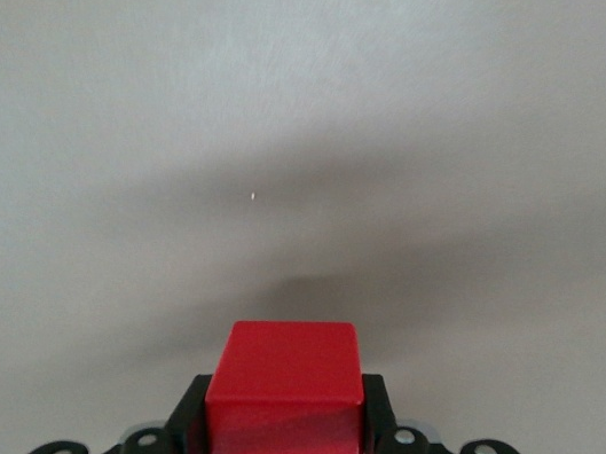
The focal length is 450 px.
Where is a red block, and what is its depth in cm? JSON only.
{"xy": [284, 380], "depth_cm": 13.8}
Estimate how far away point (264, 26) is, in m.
0.211
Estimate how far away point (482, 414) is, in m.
0.274
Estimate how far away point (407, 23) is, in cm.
21.2
